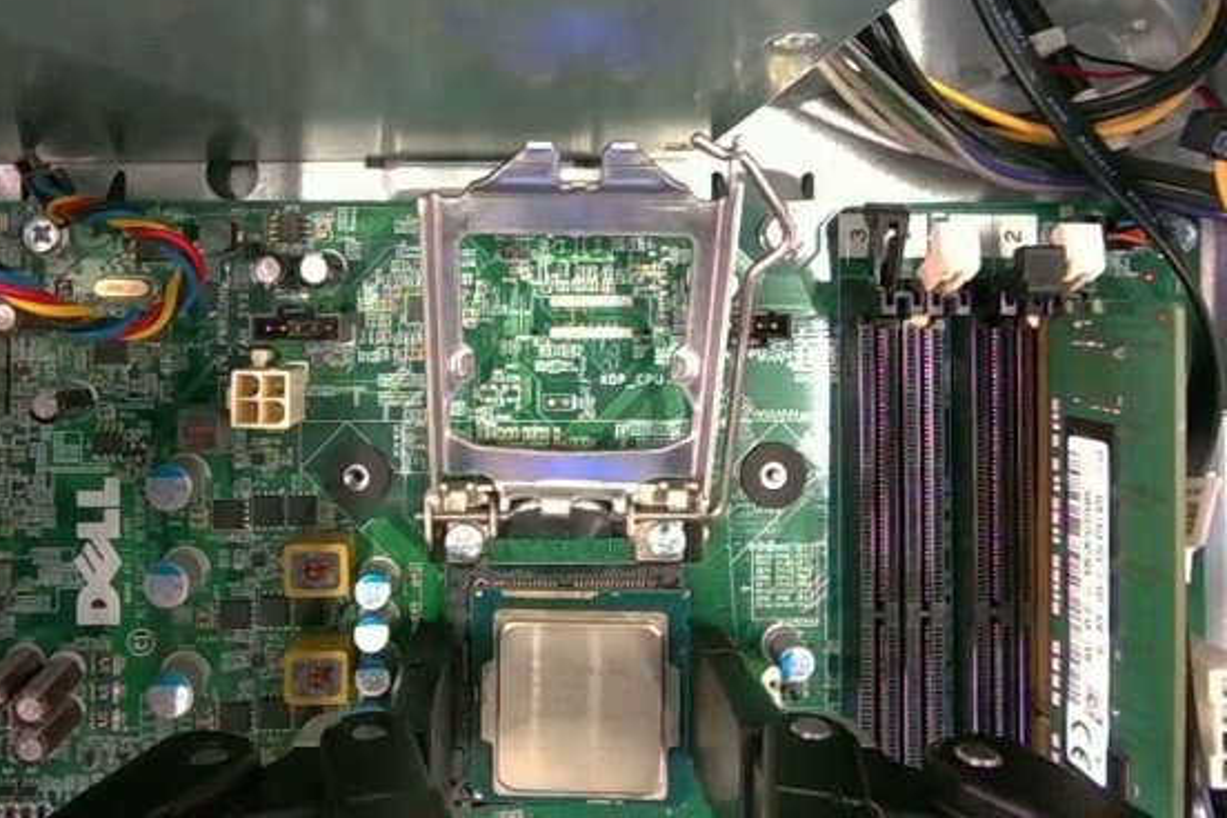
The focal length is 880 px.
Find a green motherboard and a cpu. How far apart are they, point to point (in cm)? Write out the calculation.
Green motherboard: pixel (141, 487), depth ≈ 15.7 cm
Cpu: pixel (581, 705), depth ≈ 15.0 cm
Offset in the image plane ≈ 8.6 cm
Depth offset = 15.7 - 15.0 = 0.7 cm
Total distance = sqrt(offset in the image plane^2 + depth offset^2) = sqrt(8.6^2 + 0.7^2) = 8.6 cm
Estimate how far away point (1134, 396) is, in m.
0.130
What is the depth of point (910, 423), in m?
0.156
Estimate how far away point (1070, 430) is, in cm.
14.3
